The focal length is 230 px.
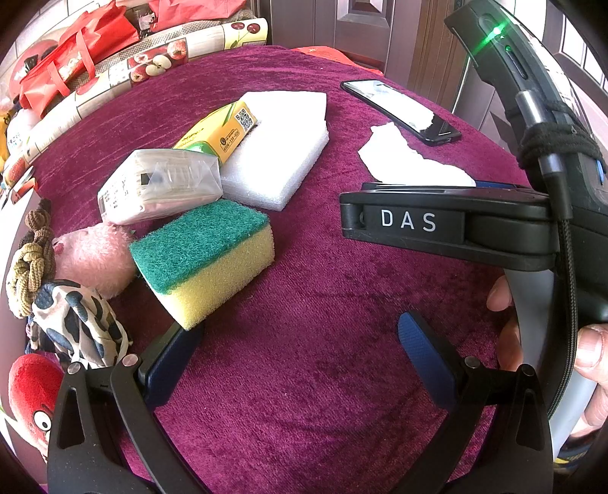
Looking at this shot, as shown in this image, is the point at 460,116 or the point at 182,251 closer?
the point at 182,251

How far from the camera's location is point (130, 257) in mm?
98

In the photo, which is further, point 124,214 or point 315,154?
point 315,154

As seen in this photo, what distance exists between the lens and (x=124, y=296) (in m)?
0.109

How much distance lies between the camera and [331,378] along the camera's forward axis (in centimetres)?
9.0

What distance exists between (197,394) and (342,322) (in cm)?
7.6

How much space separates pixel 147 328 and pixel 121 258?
39 mm

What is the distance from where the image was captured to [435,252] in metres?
0.066

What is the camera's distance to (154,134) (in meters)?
0.205

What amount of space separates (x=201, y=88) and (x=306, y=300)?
1.138 feet

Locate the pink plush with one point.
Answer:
(93, 258)

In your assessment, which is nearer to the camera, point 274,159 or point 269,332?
point 269,332

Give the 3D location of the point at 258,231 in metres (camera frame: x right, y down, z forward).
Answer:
(-0.018, -0.007, 0.099)

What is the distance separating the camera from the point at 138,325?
10.0 centimetres

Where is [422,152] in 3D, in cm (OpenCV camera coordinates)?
(10.8, -8.6, 17.7)

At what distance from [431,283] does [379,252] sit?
0.035m

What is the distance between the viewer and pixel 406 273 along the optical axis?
0.117 metres

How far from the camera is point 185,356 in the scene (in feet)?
0.270
